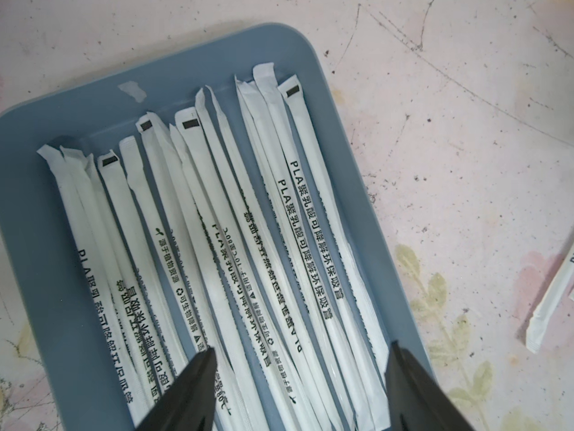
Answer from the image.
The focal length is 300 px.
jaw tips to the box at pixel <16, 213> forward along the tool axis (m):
0.079
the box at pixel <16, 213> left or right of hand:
left
